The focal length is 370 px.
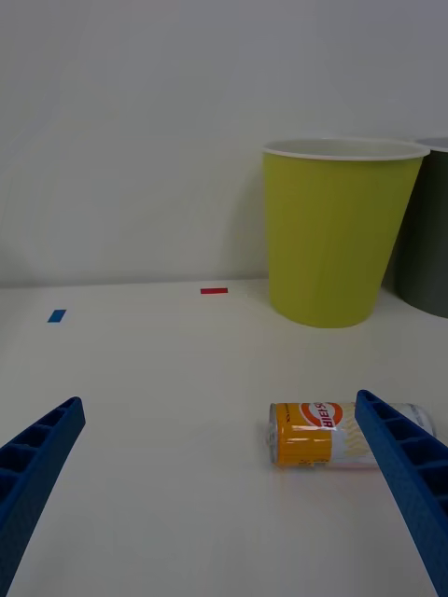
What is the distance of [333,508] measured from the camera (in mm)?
285

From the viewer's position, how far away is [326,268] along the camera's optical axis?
0.462 meters

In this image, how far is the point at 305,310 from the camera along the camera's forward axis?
0.506 meters

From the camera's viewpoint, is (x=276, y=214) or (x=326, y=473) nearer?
(x=326, y=473)

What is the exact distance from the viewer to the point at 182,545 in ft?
0.853

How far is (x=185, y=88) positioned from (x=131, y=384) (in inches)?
16.15

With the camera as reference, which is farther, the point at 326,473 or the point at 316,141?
the point at 316,141

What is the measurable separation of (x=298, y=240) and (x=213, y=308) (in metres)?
0.176

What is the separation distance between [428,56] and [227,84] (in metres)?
0.286

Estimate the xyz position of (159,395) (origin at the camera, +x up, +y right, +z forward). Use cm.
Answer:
(-10.4, -7.0, 40.3)

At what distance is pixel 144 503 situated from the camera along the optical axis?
29.0 cm

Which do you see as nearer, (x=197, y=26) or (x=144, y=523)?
(x=144, y=523)

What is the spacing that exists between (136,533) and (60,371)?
0.232 m

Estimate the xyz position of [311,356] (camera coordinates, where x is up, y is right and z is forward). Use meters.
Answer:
(-0.070, 0.110, 0.457)

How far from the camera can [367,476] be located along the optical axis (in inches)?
12.27

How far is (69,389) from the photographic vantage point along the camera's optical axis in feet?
1.351

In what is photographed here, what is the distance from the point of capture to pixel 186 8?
471 mm

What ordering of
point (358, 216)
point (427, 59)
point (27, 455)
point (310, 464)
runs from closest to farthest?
point (27, 455), point (310, 464), point (358, 216), point (427, 59)

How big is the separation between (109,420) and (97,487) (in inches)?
3.00

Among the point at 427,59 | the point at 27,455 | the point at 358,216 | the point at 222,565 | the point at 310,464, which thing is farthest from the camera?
the point at 427,59

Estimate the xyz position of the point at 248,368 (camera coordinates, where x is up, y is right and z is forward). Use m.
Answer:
(-0.082, 0.031, 0.440)

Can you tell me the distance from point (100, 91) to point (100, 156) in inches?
3.39

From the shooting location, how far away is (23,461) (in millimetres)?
107
